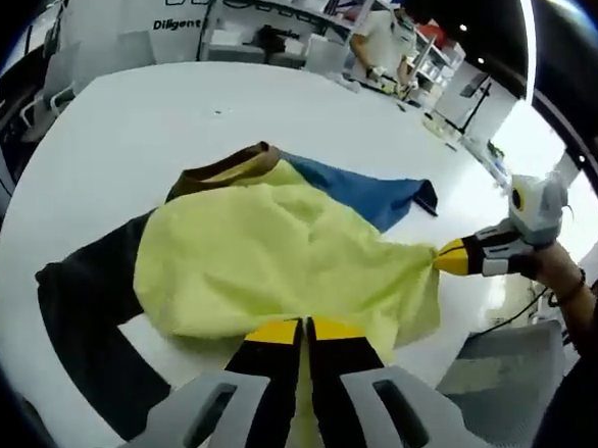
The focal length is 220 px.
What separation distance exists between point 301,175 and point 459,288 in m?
0.332

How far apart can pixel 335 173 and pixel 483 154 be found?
132.44 inches

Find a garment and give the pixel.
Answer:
[279,257]

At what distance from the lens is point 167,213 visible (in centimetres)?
18.6

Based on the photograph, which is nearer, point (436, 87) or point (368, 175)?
point (368, 175)

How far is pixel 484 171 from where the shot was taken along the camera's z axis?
3.653 feet

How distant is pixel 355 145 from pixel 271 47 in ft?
6.327

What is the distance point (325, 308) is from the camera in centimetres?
20.2

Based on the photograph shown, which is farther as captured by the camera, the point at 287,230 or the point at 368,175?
the point at 368,175

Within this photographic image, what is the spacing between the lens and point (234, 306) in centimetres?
17.3

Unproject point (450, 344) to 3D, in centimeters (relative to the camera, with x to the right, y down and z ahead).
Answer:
(21.1, 17.1, 21.3)

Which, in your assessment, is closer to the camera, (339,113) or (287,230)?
(287,230)

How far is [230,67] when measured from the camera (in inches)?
26.37

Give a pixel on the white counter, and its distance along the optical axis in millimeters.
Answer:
(158, 129), 308 millimeters

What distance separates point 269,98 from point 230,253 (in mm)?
486

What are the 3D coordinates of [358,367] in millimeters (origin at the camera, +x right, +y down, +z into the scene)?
(21, 51, 62)

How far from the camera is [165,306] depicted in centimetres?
15.0

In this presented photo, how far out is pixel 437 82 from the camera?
2.925m

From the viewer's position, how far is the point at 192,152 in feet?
0.966
